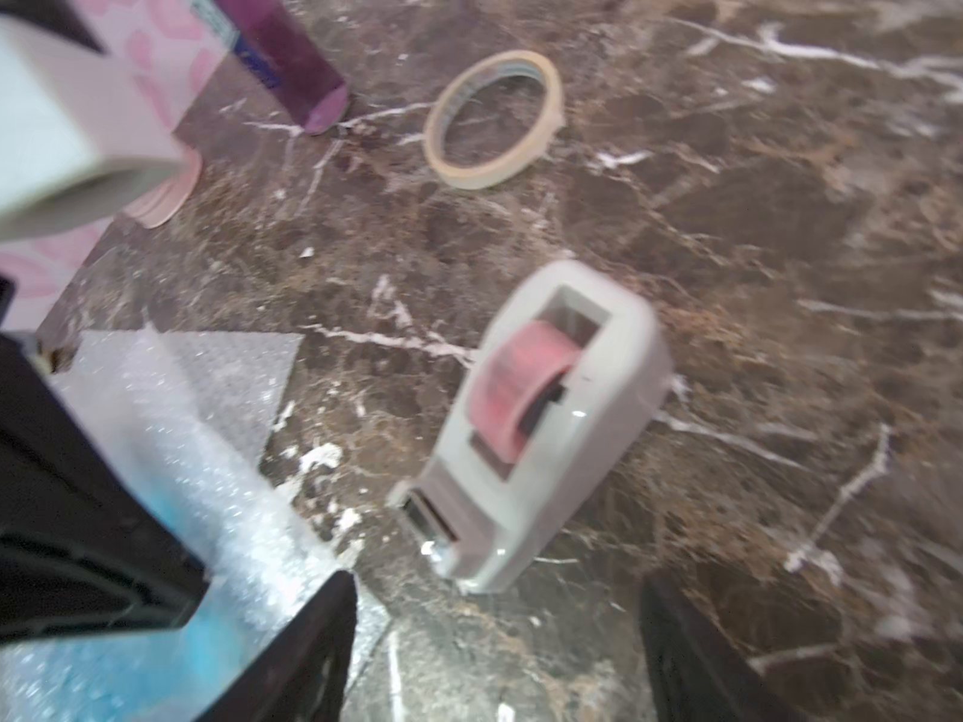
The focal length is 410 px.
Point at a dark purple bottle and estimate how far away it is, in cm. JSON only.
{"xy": [259, 31], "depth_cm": 27.8}
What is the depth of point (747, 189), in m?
0.179
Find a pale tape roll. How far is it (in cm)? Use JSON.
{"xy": [511, 64], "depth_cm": 26.3}
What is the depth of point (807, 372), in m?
0.148
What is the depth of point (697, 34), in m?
0.217
